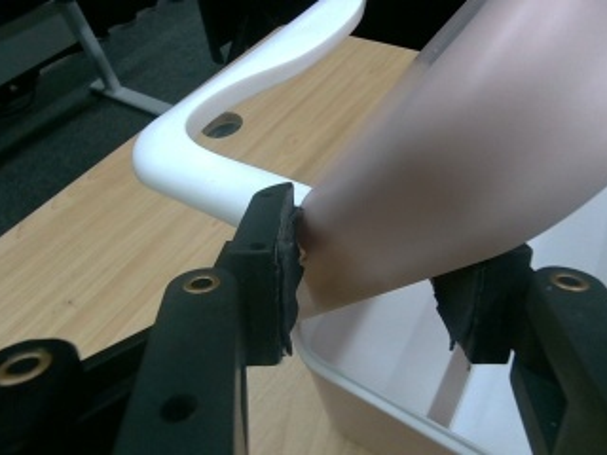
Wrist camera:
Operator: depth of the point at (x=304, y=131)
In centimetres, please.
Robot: 47.5
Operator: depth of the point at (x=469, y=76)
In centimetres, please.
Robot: 6.2
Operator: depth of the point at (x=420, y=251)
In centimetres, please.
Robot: 8.0
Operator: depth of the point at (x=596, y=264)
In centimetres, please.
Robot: 21.1
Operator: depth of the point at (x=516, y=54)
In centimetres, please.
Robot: 5.9
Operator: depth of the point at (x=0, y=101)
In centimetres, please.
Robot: 178.5
